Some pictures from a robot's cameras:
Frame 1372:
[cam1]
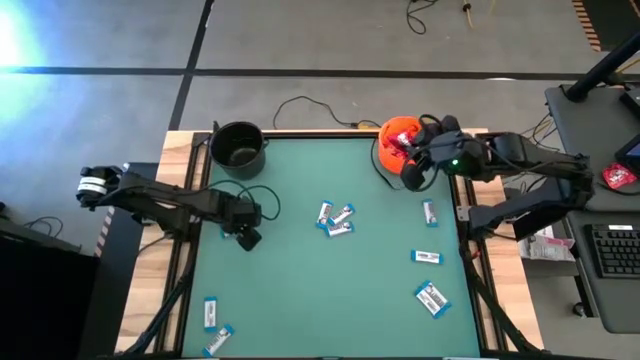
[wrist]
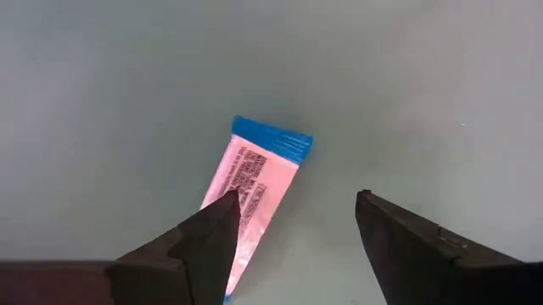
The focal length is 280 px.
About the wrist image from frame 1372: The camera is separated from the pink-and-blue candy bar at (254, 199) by 10.5 centimeters.
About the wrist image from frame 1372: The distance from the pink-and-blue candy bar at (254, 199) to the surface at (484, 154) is 10.6 centimeters.
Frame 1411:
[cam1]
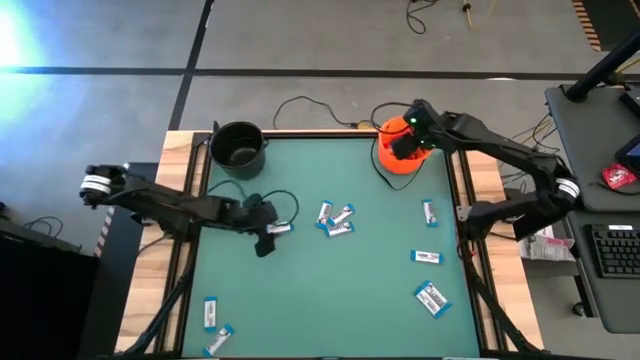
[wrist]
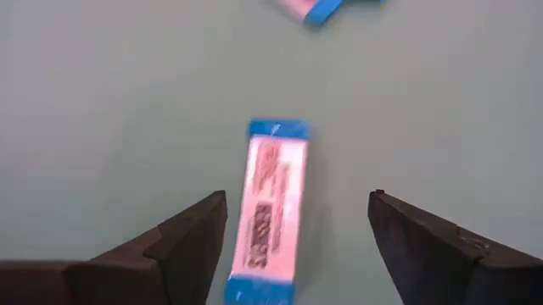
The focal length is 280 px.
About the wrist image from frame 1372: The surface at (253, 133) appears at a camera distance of 10.3 centimeters.
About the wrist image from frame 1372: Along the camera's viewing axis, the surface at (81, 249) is 12.9 centimeters out.
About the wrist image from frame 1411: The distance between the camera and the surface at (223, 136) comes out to 15.9 centimeters.
